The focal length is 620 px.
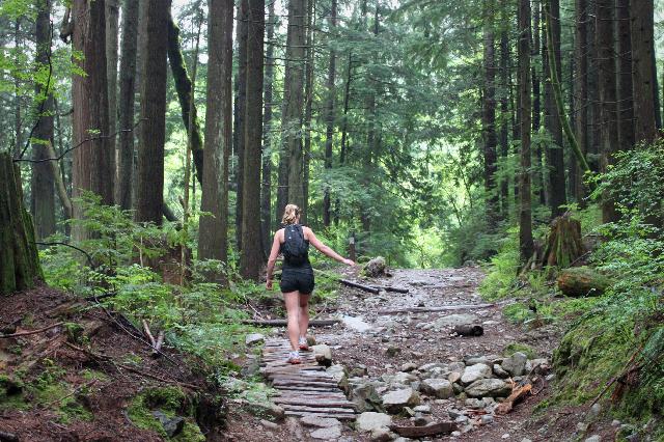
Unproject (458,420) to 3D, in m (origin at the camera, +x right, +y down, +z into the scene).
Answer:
(1.42, 2.25, 6.97)

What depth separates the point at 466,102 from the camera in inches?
1110

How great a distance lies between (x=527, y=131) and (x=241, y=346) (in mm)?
10733

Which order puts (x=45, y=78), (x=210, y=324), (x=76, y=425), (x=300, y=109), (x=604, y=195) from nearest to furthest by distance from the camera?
(x=76, y=425), (x=210, y=324), (x=45, y=78), (x=604, y=195), (x=300, y=109)

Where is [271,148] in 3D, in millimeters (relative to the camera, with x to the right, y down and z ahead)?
(-2233, -2653, 22750)

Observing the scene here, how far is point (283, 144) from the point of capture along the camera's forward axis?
22.6 metres

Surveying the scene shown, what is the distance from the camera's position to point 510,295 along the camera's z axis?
44.9ft

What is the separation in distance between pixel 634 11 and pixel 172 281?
9.62m

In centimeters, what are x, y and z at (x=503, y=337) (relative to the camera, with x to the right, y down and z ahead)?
(284, 193, 1023)

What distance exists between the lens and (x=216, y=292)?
9812 millimetres

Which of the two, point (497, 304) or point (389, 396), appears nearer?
point (389, 396)

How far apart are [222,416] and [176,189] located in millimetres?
29827

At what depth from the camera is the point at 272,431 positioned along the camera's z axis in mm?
5902

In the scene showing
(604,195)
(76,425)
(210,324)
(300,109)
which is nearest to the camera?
(76,425)

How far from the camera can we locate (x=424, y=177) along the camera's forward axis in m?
33.1

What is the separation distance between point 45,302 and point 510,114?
19680 millimetres

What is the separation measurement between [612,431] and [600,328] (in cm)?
209

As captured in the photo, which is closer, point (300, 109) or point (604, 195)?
point (604, 195)

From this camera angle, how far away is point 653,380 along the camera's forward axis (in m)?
4.73

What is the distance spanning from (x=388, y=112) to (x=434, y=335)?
19.0m

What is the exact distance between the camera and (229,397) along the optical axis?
6.02m

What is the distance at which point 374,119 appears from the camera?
28.7m

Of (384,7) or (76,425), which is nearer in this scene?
(76,425)
